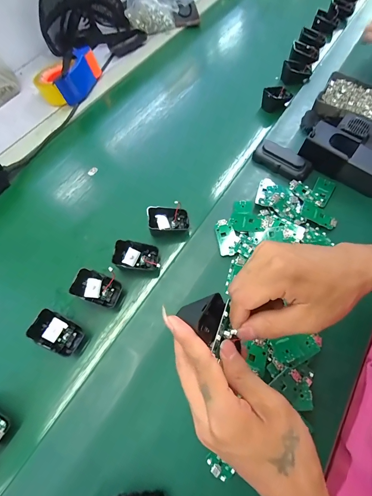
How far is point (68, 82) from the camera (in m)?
0.626
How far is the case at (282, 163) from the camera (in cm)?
51.6
